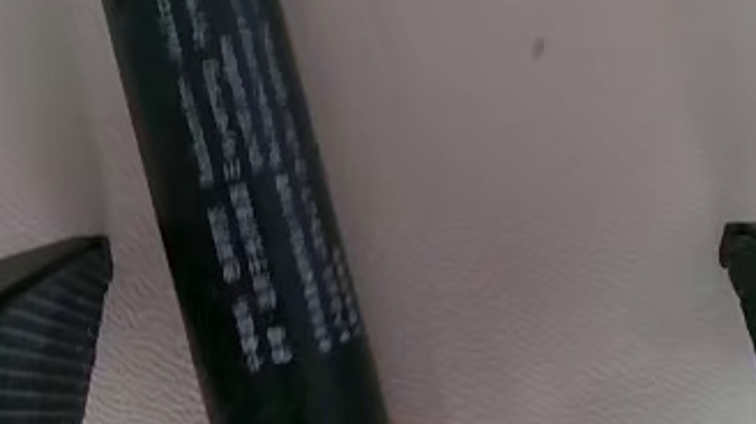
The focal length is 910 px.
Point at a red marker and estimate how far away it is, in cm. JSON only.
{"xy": [231, 180], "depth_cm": 8.7}
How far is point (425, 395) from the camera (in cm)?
10.3
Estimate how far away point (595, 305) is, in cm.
10.3
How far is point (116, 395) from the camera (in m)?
0.099
